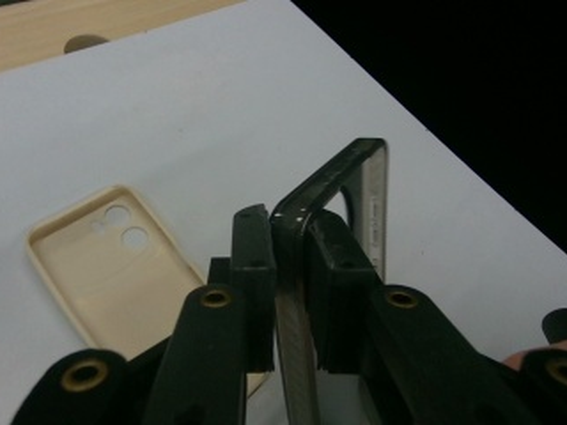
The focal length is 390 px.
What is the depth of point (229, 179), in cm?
32.0
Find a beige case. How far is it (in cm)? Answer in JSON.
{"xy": [116, 271], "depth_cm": 25.7}
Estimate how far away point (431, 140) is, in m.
0.419
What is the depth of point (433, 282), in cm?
33.4
